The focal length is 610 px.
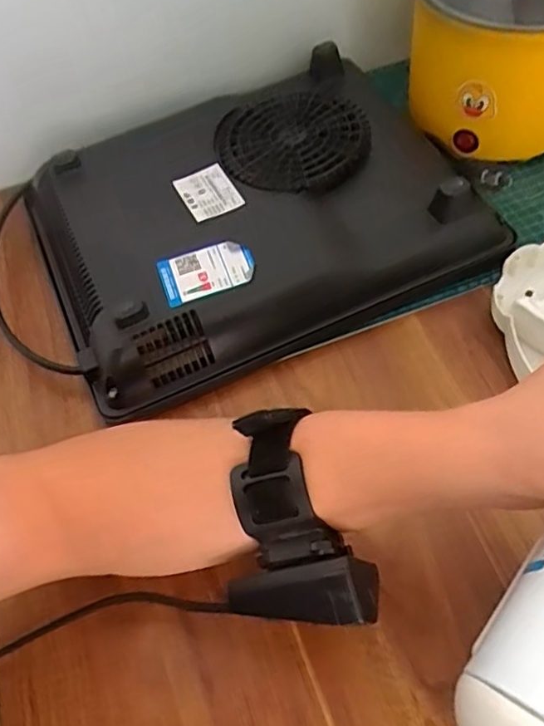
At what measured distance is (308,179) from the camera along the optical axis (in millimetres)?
488

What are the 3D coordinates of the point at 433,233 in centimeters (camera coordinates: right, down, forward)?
(12.2, -9.8, 46.5)

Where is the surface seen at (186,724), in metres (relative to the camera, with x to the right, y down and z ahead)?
(-0.048, 0.202, 0.327)

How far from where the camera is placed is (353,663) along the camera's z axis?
13.20 inches

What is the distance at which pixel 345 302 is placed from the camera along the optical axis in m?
0.462

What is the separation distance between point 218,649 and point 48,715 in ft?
0.333

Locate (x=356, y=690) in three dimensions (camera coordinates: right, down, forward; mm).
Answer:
(47, 183, 328)

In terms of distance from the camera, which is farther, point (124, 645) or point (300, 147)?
point (300, 147)

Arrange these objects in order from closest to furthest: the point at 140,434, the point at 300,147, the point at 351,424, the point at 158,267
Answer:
the point at 351,424 < the point at 140,434 < the point at 158,267 < the point at 300,147

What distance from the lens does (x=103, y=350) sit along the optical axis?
0.429 m

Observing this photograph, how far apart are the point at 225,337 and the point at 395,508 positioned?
0.736ft

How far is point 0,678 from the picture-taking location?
1.136 ft

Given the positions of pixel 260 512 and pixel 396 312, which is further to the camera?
pixel 396 312

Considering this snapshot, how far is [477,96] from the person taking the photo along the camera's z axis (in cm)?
50.1

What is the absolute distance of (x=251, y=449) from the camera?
0.287 metres

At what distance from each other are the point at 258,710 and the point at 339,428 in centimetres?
17.6

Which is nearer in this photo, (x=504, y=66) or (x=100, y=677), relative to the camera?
(x=100, y=677)

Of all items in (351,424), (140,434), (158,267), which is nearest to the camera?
(351,424)

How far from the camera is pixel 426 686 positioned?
1.076ft

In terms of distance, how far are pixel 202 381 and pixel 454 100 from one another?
314 millimetres

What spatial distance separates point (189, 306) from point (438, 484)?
235 millimetres

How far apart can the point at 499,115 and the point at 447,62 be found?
0.203 feet

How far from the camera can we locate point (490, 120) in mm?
519
